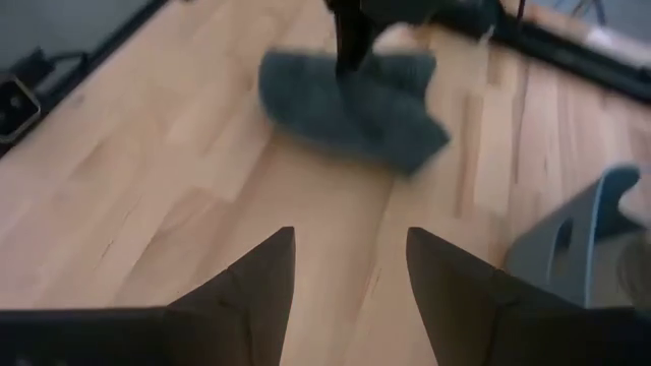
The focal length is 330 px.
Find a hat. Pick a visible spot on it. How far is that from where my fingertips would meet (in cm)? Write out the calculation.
Where the fingertips would meet: pixel (355, 240), depth ≈ 10.9 cm
Hat: pixel (350, 97), depth ≈ 33.5 cm
Forward = object depth − fingertip depth = 33.5 − 10.9 = 22.6 cm
Right of the fingertips ≈ 1.7 cm
Down from the fingertips ≈ -10.7 cm
Total distance = √(forward² + right² + down²) = √(22.6² + 1.7² + (-10.7)²) = 25.1 cm
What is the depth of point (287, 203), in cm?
31.6
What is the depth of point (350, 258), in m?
0.303
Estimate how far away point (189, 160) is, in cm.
31.7
